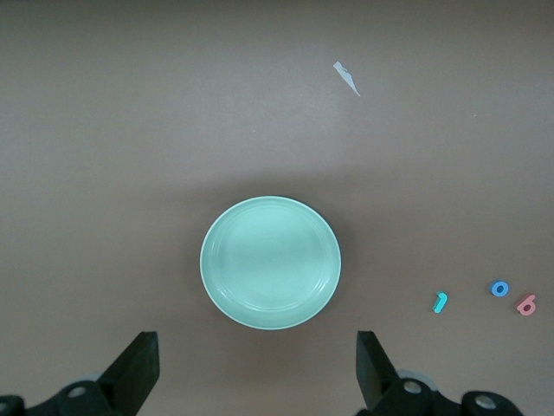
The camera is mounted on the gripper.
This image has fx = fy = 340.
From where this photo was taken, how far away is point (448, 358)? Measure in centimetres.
53.2 cm

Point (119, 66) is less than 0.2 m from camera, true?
nope

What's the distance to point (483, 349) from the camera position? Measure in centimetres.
52.9 cm

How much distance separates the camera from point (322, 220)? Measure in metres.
0.461 m

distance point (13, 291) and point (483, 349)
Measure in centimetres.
73.6 cm

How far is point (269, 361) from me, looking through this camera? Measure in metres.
0.532 m

